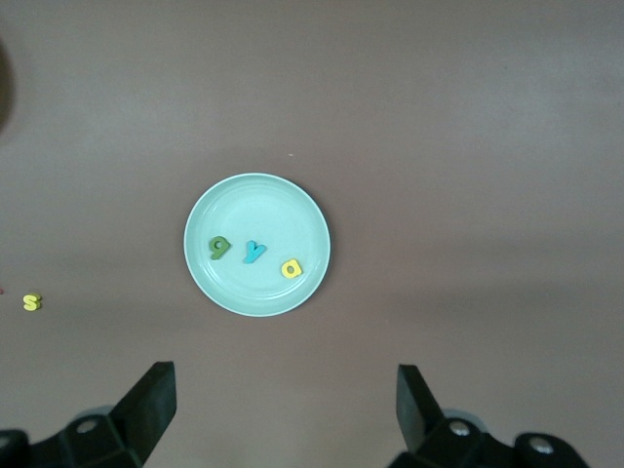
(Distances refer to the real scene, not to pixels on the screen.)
The distance from pixel 205,424 to pixel 394,129 is 52.8cm.
Relative to the camera, pixel 394,129 sits at a depth of 49.7cm.
From where the picture was taken, pixel 164,77 is about 49.6cm away.
The distance from the camera to pixel 257,68 is 49.0cm.
The actual distance between pixel 365,294 and pixel 257,68 is close to 34.0cm.
The depth of pixel 330,295 is 54.3cm.
The camera's distance to pixel 427,289 comes out to 53.6cm.
The camera's distance to pixel 365,294 comes out to 54.1cm.
